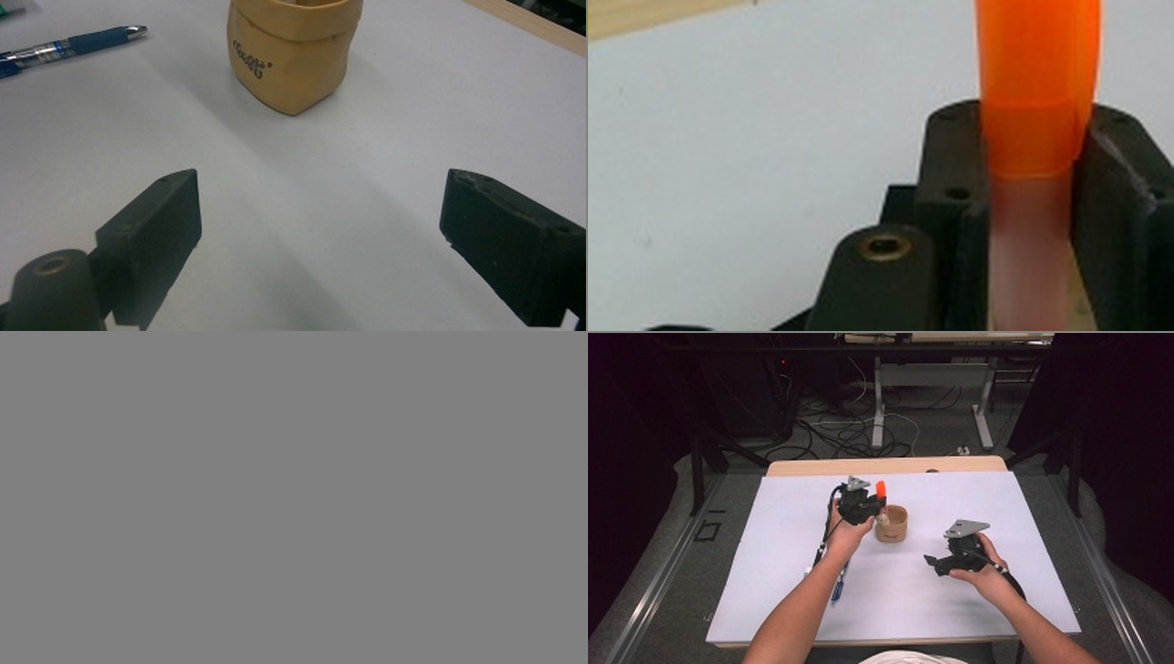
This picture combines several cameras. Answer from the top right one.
Can you tell how far the spot at pixel x=652, y=227 is from the camera? Reply in plain English. -> That's 230 millimetres.
what depth is the spot at pixel x=1169, y=278 at
Reply in plain English. -> Roughly 74 millimetres.
I'd like the distance from the camera to the spot at pixel x=652, y=317. Reply in plain English. -> The spot at pixel x=652, y=317 sits about 209 millimetres away.
Tell me how far it is between the spot at pixel x=929, y=1 and the spot at pixel x=955, y=295. Reply in plain English. -> About 255 millimetres.
Depth of the spot at pixel x=720, y=232 from the viewer? Reply in plain English. -> About 228 millimetres.
Please report the distance between the lens and the spot at pixel x=955, y=295. Reply in plain English. -> Roughly 80 millimetres from the viewpoint.
I'd like the distance from the camera to the spot at pixel x=729, y=35. Reply in plain English. -> 292 millimetres from the camera.
